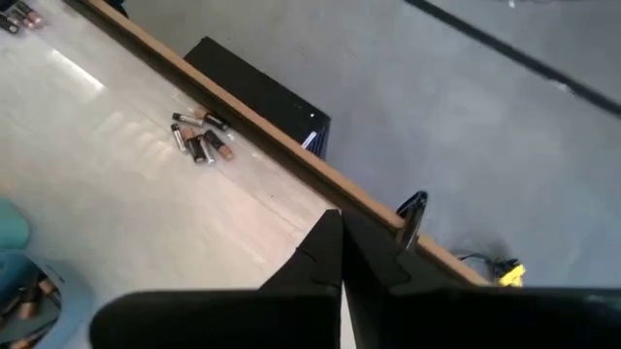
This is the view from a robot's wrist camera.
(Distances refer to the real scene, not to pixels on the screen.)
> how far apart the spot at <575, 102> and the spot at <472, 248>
Approx. 0.85 m.
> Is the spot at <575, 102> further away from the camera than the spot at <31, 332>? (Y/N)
Y.
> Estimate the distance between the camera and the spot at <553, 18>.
Approx. 1.53 m.
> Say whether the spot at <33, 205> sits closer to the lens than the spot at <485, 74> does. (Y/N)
Y.
